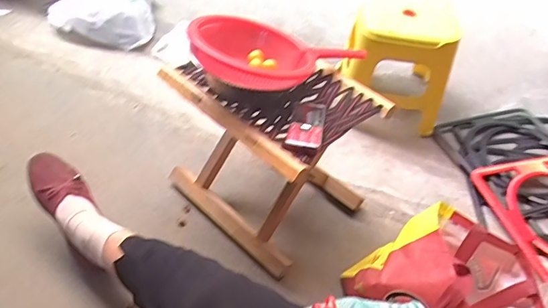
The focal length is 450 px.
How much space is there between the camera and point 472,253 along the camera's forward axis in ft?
2.55

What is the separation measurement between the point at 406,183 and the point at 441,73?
282 mm

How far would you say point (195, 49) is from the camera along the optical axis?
0.71 meters

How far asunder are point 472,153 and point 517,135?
0.535 feet

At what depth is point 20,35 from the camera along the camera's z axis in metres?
1.36

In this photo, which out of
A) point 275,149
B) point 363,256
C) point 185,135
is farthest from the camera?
point 185,135

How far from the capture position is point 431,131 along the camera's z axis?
1.18m

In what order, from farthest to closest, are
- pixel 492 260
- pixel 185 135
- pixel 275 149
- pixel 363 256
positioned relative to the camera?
1. pixel 185 135
2. pixel 363 256
3. pixel 492 260
4. pixel 275 149

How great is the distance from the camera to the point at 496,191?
104.5cm

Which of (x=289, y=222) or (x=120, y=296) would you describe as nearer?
(x=120, y=296)

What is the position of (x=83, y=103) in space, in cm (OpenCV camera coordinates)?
(-49.4, -13.1, 116.3)

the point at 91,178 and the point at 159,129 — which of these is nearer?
the point at 91,178

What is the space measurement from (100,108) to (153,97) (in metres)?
0.14

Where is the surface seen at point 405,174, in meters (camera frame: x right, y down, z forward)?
(0.320, 0.050, 1.091)

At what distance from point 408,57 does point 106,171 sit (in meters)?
0.73

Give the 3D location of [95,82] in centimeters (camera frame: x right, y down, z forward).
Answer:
(-48.2, -19.4, 121.0)

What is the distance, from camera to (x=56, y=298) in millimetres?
788

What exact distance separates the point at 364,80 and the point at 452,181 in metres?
0.34

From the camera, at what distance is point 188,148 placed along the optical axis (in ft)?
3.56

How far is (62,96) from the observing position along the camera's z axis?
3.845 ft

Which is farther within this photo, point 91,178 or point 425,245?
point 91,178

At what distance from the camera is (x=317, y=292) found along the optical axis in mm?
857

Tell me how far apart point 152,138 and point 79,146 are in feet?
0.55
